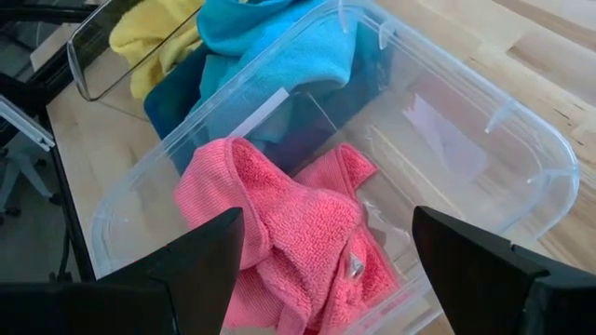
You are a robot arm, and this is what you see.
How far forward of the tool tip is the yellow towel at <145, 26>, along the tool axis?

32.6 centimetres

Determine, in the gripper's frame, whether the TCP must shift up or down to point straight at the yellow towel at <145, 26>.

up

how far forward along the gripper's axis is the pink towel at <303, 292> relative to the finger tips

6.6 centimetres

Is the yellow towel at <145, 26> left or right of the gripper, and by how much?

21.2 centimetres left

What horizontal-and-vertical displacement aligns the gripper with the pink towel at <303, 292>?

1.1 centimetres left; 9.5 centimetres down

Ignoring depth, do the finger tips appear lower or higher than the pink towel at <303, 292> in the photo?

higher

